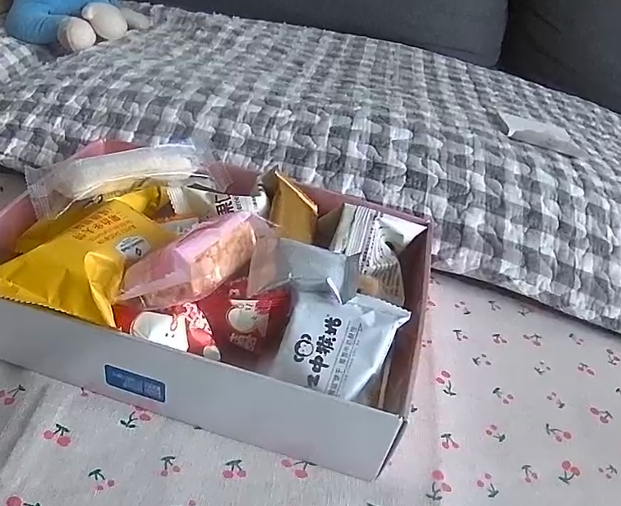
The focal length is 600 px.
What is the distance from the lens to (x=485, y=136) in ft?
1.70

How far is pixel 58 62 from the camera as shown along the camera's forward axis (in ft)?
1.99

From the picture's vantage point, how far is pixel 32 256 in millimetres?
269

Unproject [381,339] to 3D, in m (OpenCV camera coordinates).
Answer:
(0.035, 0.041, 0.294)

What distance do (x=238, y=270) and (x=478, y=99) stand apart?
45.8 centimetres

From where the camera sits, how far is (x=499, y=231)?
43.9 cm

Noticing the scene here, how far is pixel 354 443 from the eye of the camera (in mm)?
266

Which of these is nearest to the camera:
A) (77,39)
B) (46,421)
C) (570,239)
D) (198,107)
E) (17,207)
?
(46,421)

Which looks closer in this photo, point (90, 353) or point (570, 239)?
point (90, 353)

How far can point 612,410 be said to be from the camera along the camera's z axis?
1.175 feet

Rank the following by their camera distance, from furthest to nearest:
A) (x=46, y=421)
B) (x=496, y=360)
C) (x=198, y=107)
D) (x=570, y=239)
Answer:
(x=198, y=107)
(x=570, y=239)
(x=496, y=360)
(x=46, y=421)

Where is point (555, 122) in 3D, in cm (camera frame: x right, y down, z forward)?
(28.4, -16.2, 66.7)

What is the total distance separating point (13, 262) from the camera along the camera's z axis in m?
0.27

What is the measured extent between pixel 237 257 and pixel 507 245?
219mm

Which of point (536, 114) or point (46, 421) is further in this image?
point (536, 114)

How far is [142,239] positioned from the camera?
0.31 m

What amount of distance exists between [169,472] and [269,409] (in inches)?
2.13

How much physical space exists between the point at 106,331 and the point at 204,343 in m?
0.06

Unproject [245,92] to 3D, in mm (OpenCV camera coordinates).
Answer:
(-56, -146, 538)

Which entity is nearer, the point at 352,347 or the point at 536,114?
the point at 352,347

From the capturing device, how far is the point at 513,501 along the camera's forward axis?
280 mm

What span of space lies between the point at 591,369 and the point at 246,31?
592 millimetres

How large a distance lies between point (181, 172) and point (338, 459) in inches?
7.86
